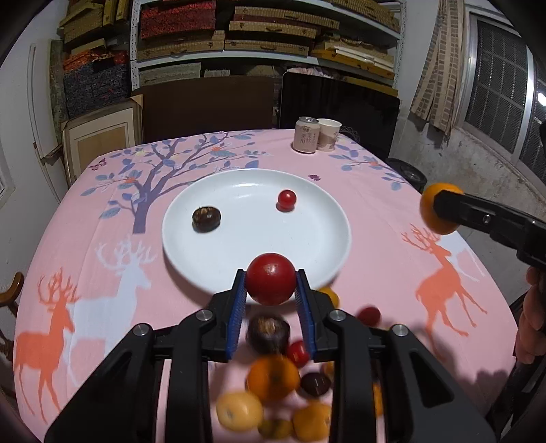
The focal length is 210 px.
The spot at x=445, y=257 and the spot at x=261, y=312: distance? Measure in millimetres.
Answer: Around 355 millimeters.
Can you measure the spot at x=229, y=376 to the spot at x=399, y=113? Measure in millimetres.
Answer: Around 1989 millimeters.
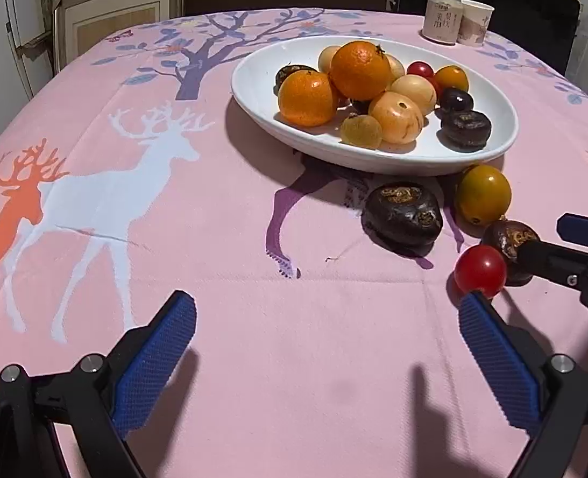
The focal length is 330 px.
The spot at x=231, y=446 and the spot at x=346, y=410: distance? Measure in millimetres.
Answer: Around 51 millimeters.
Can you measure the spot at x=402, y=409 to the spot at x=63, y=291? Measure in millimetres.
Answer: Around 186 millimeters.
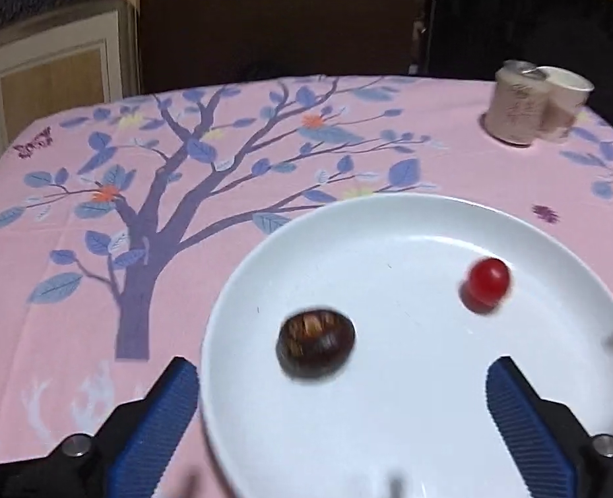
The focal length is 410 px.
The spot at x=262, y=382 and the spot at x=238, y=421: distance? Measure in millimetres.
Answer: Around 32 millimeters.
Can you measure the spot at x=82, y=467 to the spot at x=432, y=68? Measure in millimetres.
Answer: Around 1272 millimeters.
